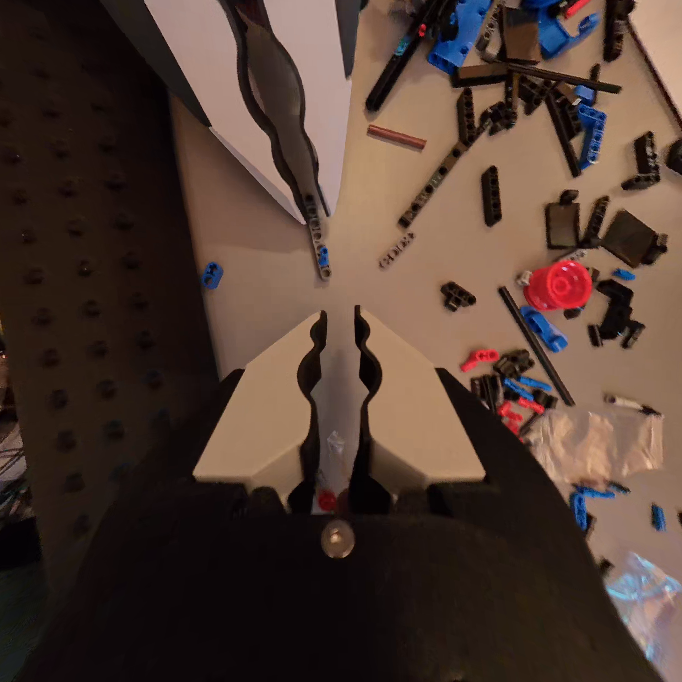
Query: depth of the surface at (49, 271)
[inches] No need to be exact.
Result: Maybe 6 in.
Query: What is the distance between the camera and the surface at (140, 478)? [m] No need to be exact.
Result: Roughly 0.06 m from the viewpoint.
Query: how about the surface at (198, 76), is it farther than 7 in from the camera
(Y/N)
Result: N
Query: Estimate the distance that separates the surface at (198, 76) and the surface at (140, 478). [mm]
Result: About 145 mm apart.
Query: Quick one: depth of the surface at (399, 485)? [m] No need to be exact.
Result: I'd say 0.07 m.
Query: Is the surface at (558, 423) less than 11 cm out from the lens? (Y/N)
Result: N
